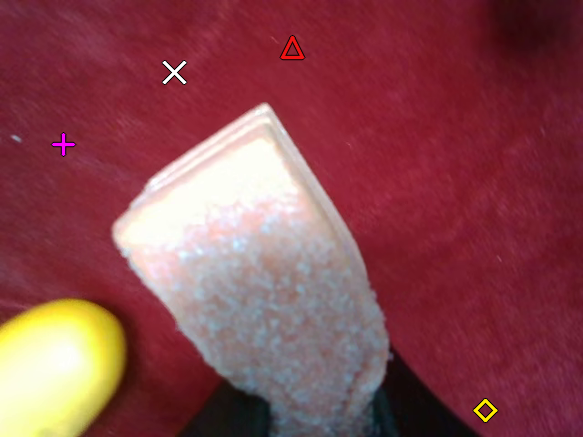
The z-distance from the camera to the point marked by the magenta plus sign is 0.225 metres.
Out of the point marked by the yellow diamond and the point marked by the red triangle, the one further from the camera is the point marked by the yellow diamond.
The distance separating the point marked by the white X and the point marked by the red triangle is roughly 0.048 metres.
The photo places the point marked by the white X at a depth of 0.219 metres.
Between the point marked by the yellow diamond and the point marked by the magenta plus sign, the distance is 0.261 metres.
